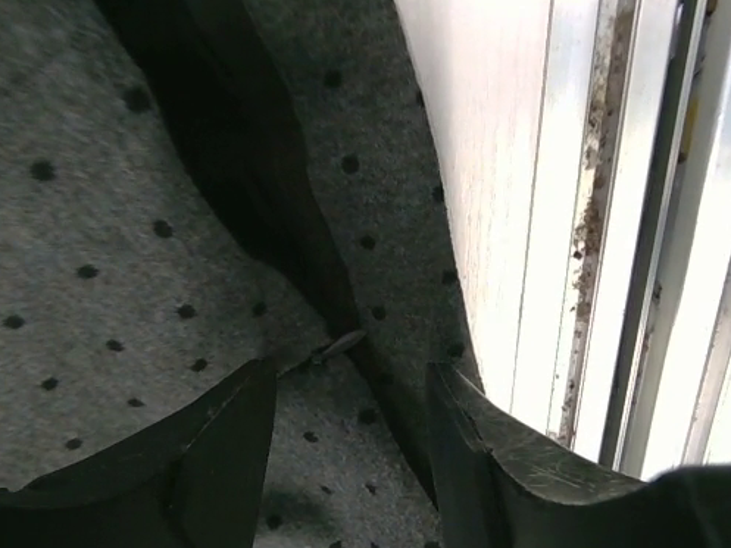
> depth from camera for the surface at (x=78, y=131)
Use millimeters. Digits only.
112
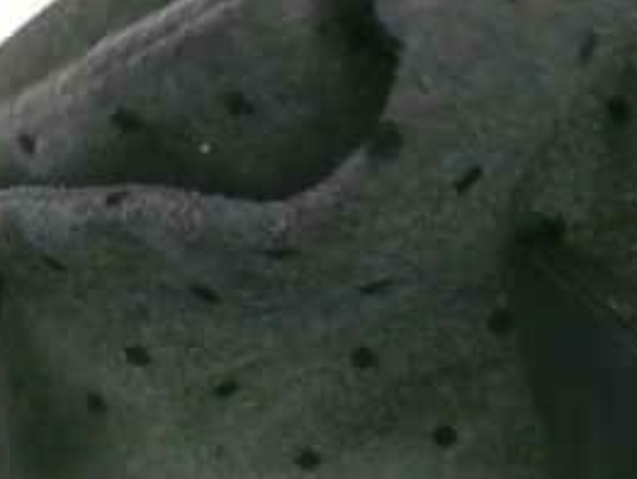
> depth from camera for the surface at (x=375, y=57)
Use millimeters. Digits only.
116
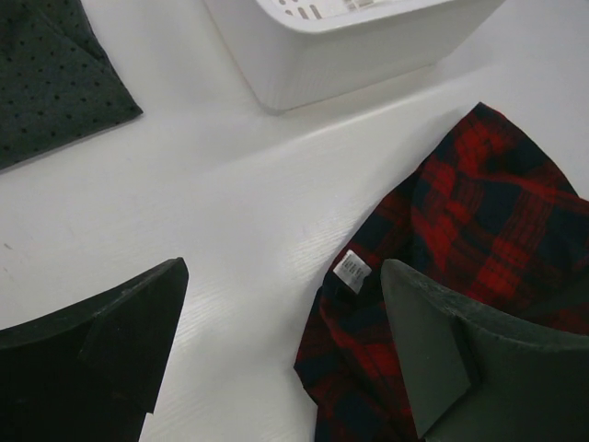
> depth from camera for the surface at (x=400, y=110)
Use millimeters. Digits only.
480
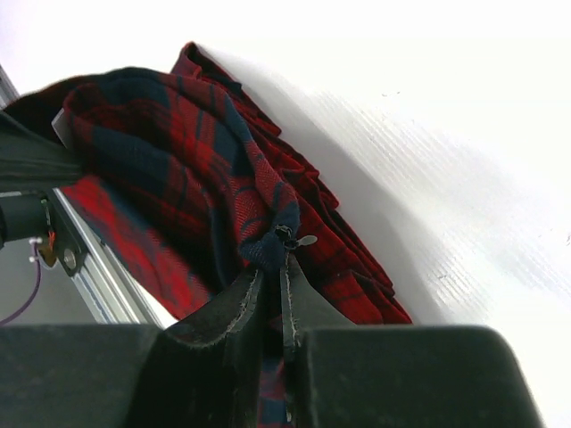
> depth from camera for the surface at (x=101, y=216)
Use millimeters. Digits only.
190
